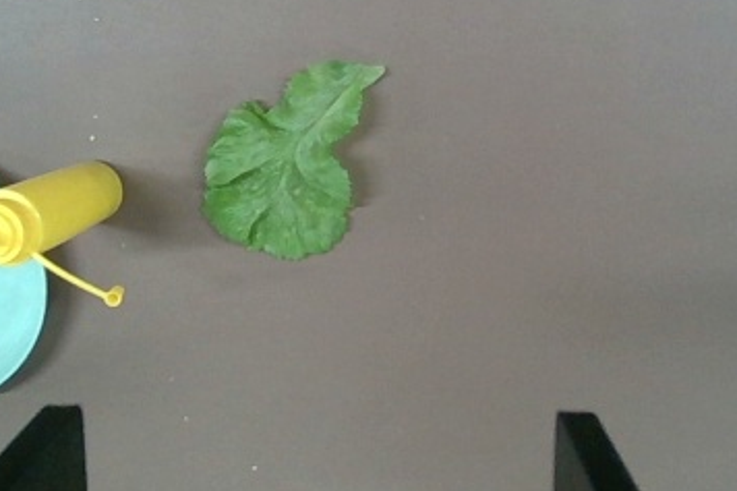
Tell me the sideways offset of the green lettuce leaf at <276, 177> relative to the end effector. (Unit: m)
0.062 to the left
Left or right of the claw is the yellow squeeze bottle at <27, 218>?
left
In the direction the gripper is pointing, how far off is the yellow squeeze bottle at <27, 218>? (Unit: m) Leave out the unit.
0.310
Would the hand remain short of the green lettuce leaf at <276, 177> following a 0.9 m forward move along its axis? True or false?
false
